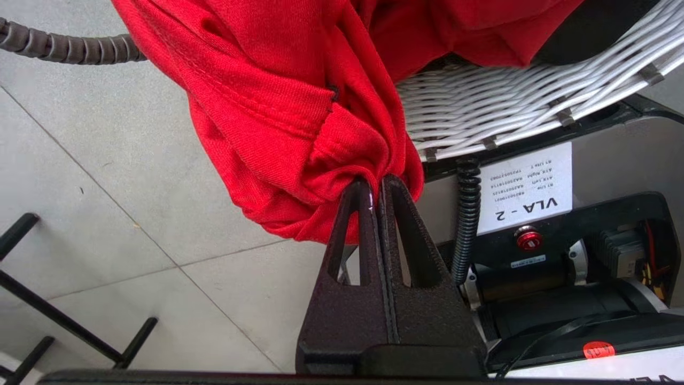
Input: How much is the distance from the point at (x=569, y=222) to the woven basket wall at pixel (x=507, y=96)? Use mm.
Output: 226
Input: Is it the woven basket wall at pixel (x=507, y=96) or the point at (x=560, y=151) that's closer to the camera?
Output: woven basket wall at pixel (x=507, y=96)
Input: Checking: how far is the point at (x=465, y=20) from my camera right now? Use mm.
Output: 156
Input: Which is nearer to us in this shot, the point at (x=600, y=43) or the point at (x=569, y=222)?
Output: point at (x=600, y=43)
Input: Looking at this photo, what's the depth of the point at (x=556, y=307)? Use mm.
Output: 374
